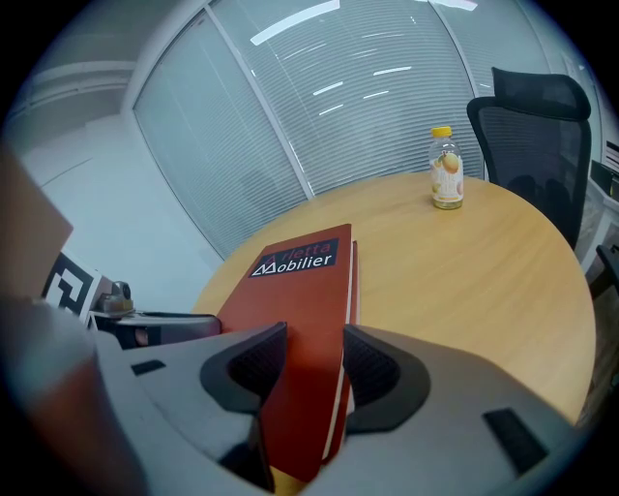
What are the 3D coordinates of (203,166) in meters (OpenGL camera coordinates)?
(-0.740, 0.567, -0.786)

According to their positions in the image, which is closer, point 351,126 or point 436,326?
point 436,326

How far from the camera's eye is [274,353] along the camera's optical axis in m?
0.08

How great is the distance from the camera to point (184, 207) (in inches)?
40.28

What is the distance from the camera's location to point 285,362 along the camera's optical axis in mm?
95

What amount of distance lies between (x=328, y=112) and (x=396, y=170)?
1.467ft

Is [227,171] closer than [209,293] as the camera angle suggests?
No

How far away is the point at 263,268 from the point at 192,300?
4.569ft

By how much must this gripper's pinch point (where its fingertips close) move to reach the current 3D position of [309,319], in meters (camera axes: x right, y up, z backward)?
(0.005, -0.003, -0.004)

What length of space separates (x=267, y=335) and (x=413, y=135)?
0.92m

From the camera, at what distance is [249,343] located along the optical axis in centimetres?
6.6

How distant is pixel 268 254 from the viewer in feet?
0.65

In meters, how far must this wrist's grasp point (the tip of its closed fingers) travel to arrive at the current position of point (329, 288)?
0.03

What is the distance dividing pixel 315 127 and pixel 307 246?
0.74m

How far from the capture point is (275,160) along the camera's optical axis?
28.68 inches

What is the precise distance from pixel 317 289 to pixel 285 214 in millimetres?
657

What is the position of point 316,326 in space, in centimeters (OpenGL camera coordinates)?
(0.4, -6.0, -10.5)

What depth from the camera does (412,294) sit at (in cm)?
15.6

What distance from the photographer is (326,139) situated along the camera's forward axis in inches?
24.81

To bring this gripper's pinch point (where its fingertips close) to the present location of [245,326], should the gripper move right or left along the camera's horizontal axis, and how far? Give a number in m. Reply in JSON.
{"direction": "left", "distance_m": 0.059}

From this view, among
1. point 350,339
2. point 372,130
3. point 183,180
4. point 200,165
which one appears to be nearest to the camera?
point 350,339

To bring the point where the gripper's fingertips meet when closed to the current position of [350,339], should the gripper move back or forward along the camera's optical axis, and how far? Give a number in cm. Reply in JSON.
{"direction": "back", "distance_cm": 2.4}

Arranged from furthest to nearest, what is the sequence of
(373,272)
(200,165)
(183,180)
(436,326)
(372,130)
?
(183,180) > (200,165) > (372,130) > (373,272) > (436,326)

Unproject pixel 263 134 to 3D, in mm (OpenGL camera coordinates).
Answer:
(-259, 618, -646)

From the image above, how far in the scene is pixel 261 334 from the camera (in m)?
0.08

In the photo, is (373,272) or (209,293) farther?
(209,293)

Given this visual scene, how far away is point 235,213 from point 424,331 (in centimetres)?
115.0
